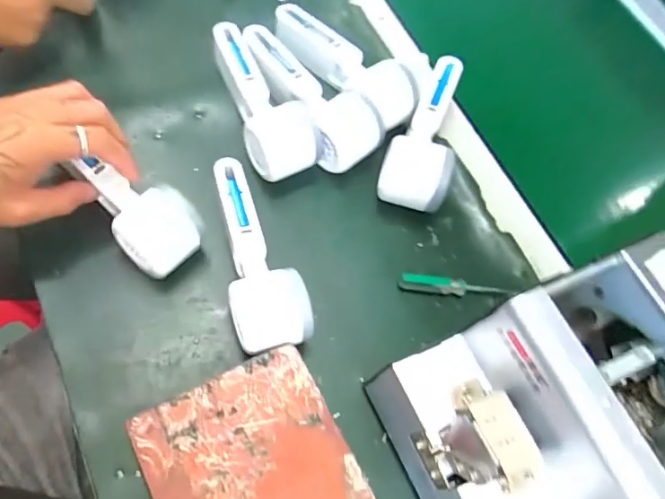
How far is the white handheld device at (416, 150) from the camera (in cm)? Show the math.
Endpoints: (448, 56), (407, 209)
Real size ≈ 15.0 cm
Size in pixels = √((448 − 407)² + (209 − 56)²) = 158 px
Focal length ≈ 500 px
Depth = focal length × real size ÷ size in pixels = 500 × 15.0 ÷ 158 = 47.5 cm
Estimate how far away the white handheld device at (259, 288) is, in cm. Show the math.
Endpoints: (233, 158), (272, 349)
Real size ≈ 16.0 cm
Size in pixels = √((272 − 233)² + (349 − 158)²) = 195 px
Depth = focal length × real size ÷ size in pixels = 500 × 16.0 ÷ 195 = 41.0 cm
